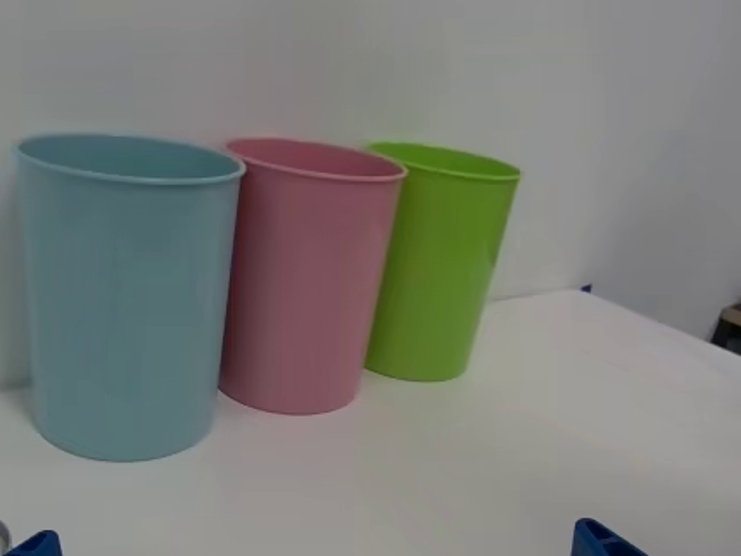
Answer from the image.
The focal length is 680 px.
In this photo, of the light blue bin at <128, 268> and the pink bin at <310, 244>, the one closer to the camera is the light blue bin.
Taking its longest dimension, the light blue bin at <128, 268> measures about 0.266 m.
Width-wise, the light blue bin at <128, 268> comes in at 0.142 m.
